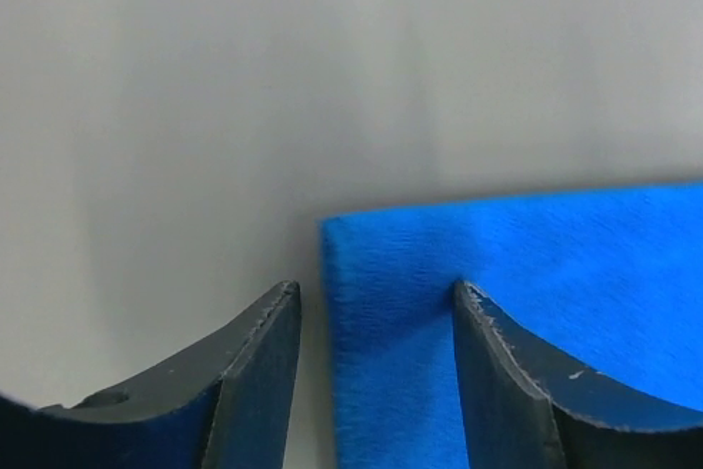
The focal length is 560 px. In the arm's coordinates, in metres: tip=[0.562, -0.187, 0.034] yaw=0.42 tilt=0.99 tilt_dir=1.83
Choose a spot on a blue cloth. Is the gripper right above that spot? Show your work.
Blue cloth: at (682, 288)
Where the gripper would land: (371, 295)
Gap right in the picture ≈ 0.098 m
Gap up in the picture ≈ 0.001 m
Picture right, in the arm's axes = (cos(yaw), sin(yaw)) = (cos(0.42), sin(0.42)) = (0.913, 0.408)
Picture up, in the arm's axes = (-sin(yaw), cos(yaw)) = (-0.408, 0.913)
Move = gap right × picture right + gap up × picture up = 0.098 × (0.913, 0.408) + 0.001 × (-0.408, 0.913) = (0.089, 0.041) m
Goal = tip + move = (0.562, -0.187) + (0.089, 0.041) = (0.651, -0.146) m
Length of the move = √(0.089² + 0.041²) = 0.098 m
Lined up (within 0.02 m)? 0.098 ≥ 0.02, so no
